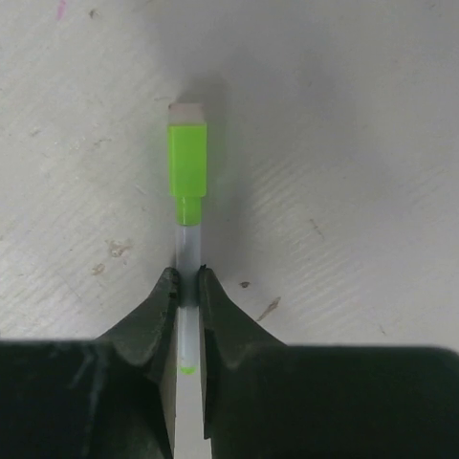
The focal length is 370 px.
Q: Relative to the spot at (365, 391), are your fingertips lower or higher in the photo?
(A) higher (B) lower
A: A
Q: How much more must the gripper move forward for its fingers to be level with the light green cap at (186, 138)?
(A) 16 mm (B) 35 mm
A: A
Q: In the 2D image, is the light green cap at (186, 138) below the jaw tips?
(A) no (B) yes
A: A
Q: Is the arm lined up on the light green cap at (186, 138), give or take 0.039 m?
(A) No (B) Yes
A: A
